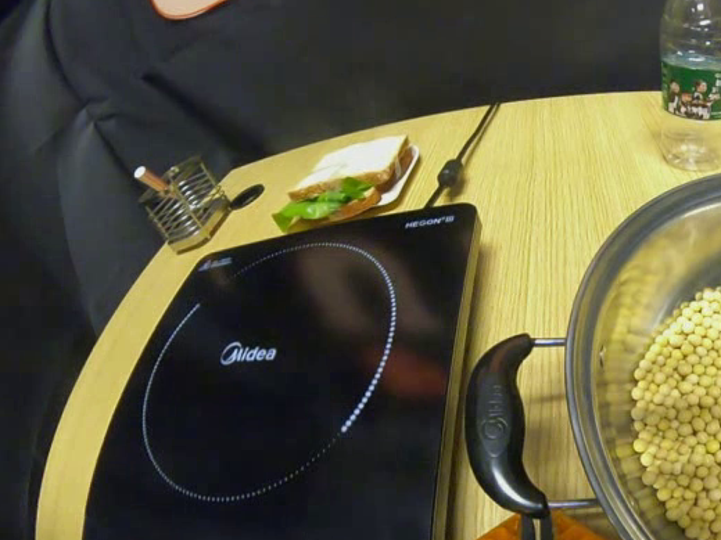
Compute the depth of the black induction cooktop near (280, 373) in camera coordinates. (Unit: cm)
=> Approximately 23.3 cm.
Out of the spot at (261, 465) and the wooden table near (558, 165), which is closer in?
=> The spot at (261, 465) is closer.
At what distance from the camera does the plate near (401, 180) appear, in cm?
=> The depth is 42.4 cm.
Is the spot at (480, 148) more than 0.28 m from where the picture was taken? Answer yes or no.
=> Yes.
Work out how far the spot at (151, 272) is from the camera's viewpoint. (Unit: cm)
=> The depth is 55.0 cm.
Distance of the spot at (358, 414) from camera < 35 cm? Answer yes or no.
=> Yes.
